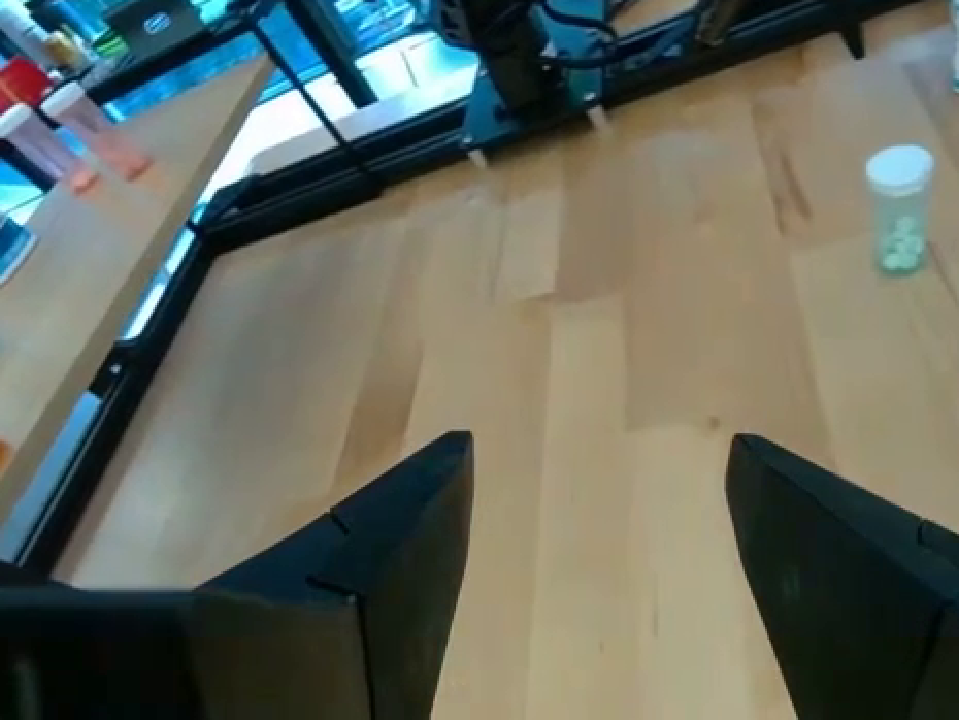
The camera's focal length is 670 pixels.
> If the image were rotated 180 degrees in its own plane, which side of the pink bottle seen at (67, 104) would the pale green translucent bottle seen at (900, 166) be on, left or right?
left
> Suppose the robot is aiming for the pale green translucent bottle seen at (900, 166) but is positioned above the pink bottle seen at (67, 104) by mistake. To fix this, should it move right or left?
right
